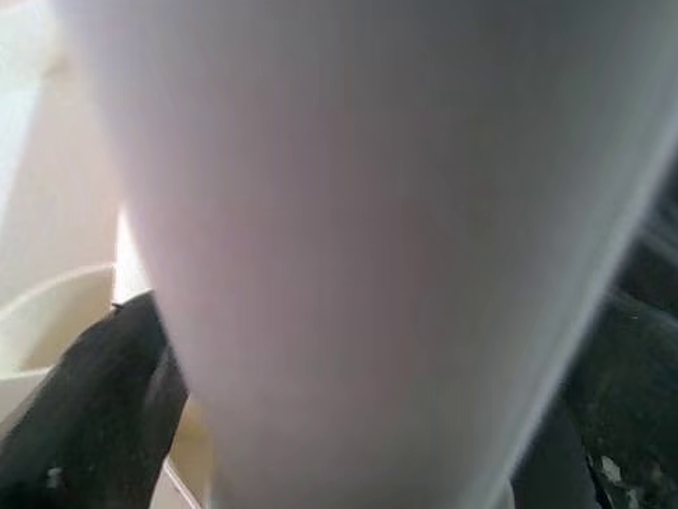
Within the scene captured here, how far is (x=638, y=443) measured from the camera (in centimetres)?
7.2

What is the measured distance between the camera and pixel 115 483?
6.6cm

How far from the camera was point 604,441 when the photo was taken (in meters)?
0.07

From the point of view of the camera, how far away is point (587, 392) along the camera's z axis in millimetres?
78

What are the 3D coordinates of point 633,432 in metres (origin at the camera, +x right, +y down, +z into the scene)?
(0.037, 0.023, 0.072)

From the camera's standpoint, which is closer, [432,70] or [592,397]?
[432,70]

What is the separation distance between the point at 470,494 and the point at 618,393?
2.4 centimetres

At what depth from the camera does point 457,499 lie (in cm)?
6.7

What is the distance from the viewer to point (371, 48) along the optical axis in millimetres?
47

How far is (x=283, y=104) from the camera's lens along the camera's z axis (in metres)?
0.05

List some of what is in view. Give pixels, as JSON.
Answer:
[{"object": "leg", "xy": [352, 211]}]

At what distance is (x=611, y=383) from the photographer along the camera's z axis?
0.07 m

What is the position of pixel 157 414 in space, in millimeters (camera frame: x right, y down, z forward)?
(-24, 21, 74)

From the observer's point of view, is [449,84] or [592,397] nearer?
[449,84]

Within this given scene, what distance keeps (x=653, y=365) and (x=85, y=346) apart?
7.0 cm
